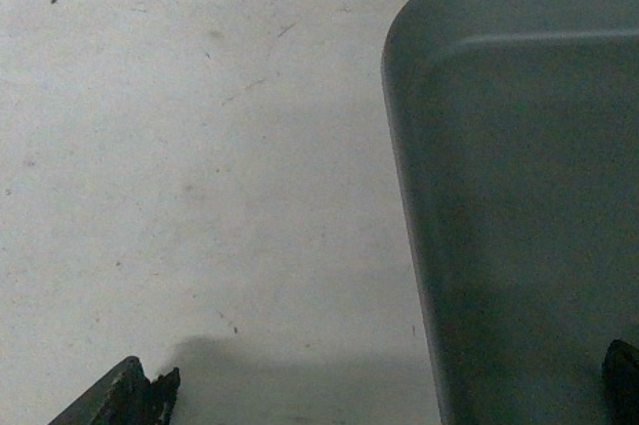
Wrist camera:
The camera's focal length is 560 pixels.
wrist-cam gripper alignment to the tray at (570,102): Right: 5.5 centimetres, up: 2.9 centimetres.
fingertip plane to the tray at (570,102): 6.5 centimetres.
